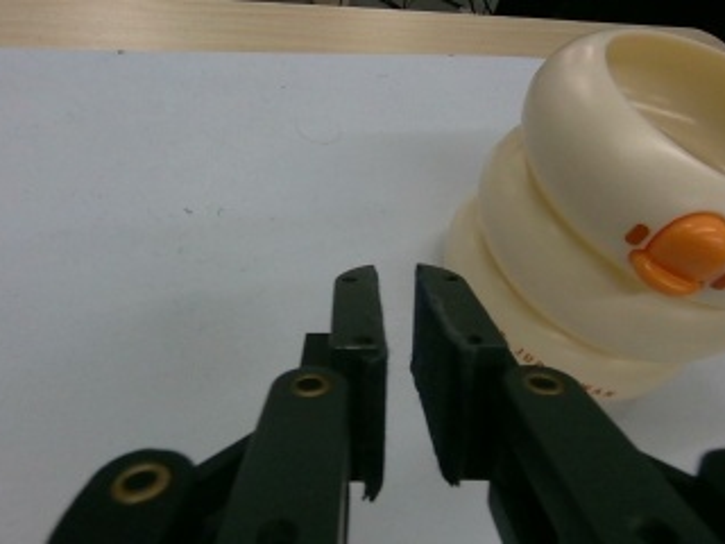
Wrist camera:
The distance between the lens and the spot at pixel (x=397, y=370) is 18.5 cm.
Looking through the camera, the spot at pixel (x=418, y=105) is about 29.2 cm away.
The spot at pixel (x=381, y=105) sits 28.1 cm from the camera.
